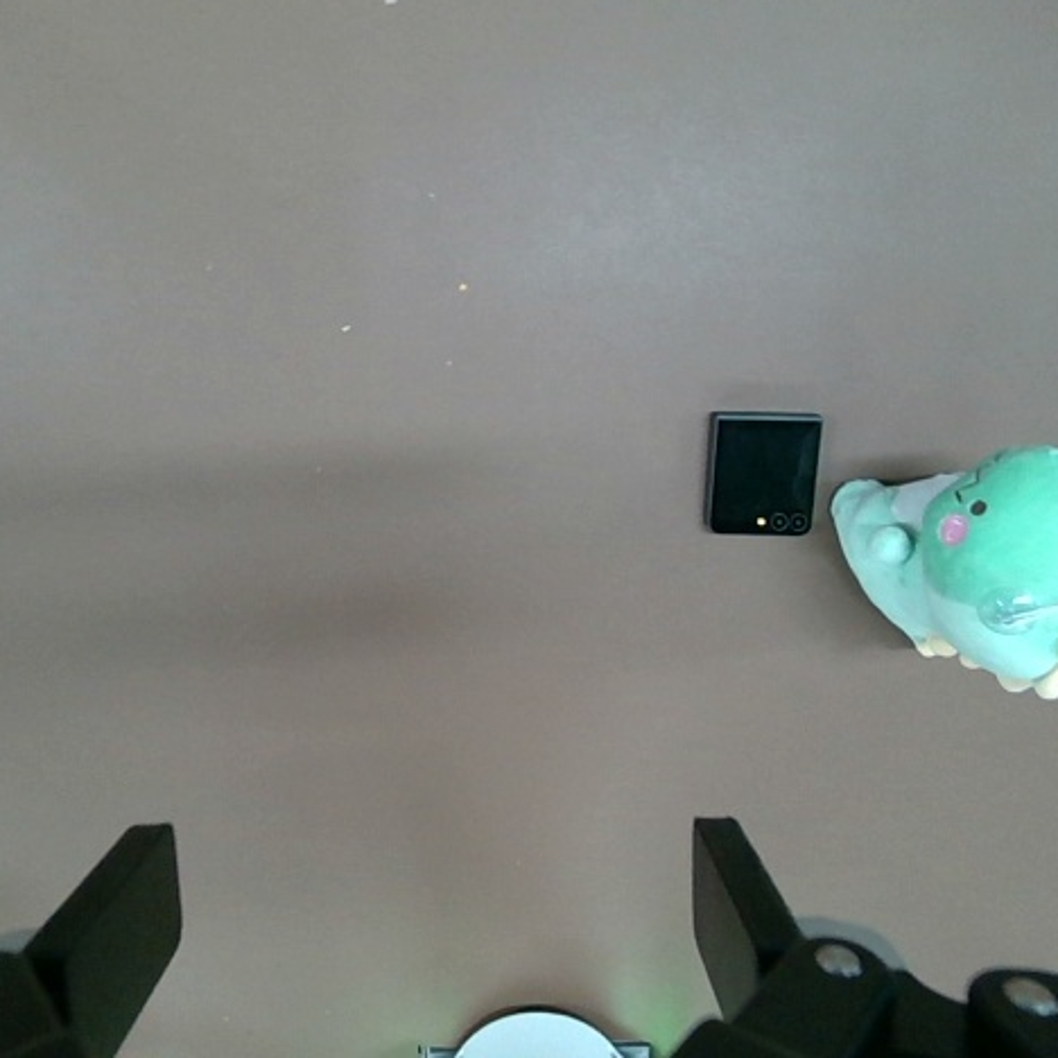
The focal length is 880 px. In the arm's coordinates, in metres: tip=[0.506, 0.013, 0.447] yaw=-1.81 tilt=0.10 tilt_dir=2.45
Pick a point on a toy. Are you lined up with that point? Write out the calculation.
Toy: at (1009, 566)
Going straight down, the gripper lands at: (499, 472)
Error right in the picture ≈ 0.261 m
Error up in the picture ≈ -0.024 m
Picture right, in the arm's axes = (cos(yaw), sin(yaw)) = (cos(-1.81), sin(-1.81)) = (-0.237, -0.972)
Picture up, in the arm's axes = (-sin(yaw), cos(yaw)) = (0.972, -0.237)
Move = error right · picture right + error up · picture up = 0.261 · (-0.237, -0.972) + (-0.024) · (0.972, -0.237) = (-0.085, -0.248) m
Goal = tip + move = (0.506, 0.013) + (-0.085, -0.248) = (0.421, -0.235) m
Length of the move = √((-0.085)² + (-0.248)²) = 0.262 m
Lined up (within 0.02 m)? 0.262 ≥ 0.02, so no
